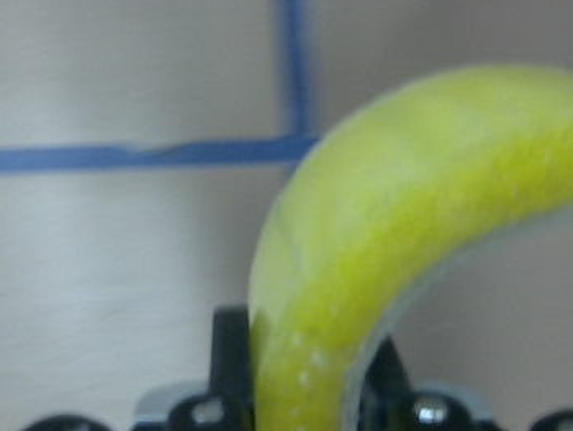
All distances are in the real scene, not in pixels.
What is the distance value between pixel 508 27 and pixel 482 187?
0.147 metres

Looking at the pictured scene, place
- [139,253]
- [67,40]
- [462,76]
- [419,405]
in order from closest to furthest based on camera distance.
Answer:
[419,405] < [462,76] < [67,40] < [139,253]

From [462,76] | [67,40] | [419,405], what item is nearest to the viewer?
[419,405]

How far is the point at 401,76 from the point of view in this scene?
0.250 meters

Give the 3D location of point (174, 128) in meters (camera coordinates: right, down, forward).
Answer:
(-0.038, -0.029, 0.254)

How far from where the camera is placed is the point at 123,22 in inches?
9.52

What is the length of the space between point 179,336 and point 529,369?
0.128 metres

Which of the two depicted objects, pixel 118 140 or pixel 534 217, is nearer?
pixel 534 217

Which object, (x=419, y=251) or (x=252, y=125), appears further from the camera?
(x=252, y=125)

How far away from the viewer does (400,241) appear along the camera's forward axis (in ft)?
0.386

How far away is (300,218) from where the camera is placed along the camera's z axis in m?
0.141

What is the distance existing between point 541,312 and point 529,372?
0.025 metres

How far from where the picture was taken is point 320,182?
144 mm

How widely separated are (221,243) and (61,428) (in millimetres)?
161

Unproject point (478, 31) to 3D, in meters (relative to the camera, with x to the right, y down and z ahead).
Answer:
(0.061, -0.059, 0.246)

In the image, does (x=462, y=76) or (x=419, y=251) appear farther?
(x=462, y=76)

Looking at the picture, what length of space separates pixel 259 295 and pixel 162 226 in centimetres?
12.3

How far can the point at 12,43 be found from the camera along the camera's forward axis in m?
0.243

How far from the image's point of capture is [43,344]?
0.280m

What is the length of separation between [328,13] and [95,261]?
11.7 centimetres

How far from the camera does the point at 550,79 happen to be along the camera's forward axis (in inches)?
6.08

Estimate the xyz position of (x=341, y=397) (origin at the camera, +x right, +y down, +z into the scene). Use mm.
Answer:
(9, 29, 125)

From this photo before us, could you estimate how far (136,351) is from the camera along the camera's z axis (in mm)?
282
